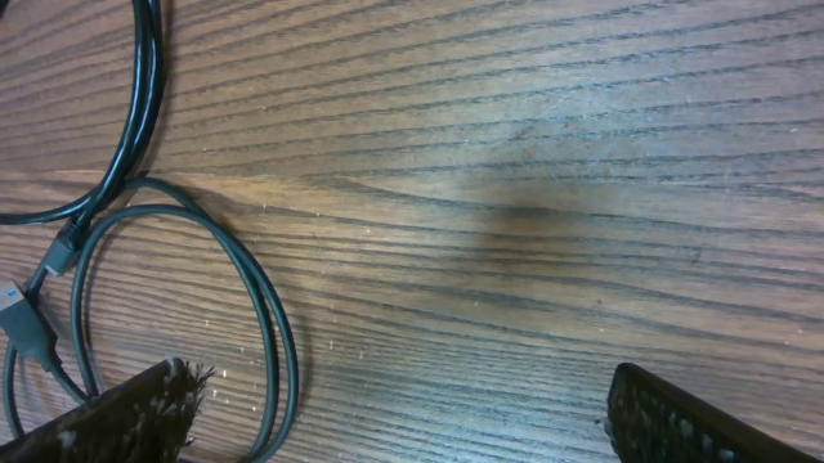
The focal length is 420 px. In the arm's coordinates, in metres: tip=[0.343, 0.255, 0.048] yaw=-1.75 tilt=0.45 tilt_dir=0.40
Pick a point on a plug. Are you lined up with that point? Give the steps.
Plug: pixel (23, 323)
Going straight down, the gripper lands at: (448, 318)
Gap right in the image ~ -0.211 m
Gap up in the image ~ -0.019 m
Image right, in the arm's axes = (cos(yaw), sin(yaw)) = (cos(-1.75), sin(-1.75)) = (-0.178, -0.984)
Image up, in the arm's axes = (-sin(yaw), cos(yaw)) = (0.984, -0.178)
Move = gap right * image right + gap up * image up = -0.211 * (-0.178, -0.984) + (-0.019) * (0.984, -0.178) = (0.019, 0.211) m
Target = tip + move = (0.343, 0.255) + (0.019, 0.211) = (0.362, 0.466) m
Length of the move = sqrt(0.019**2 + 0.211**2) = 0.212 m
Lined up (within 0.02 m)? 0.212 >= 0.02, so no
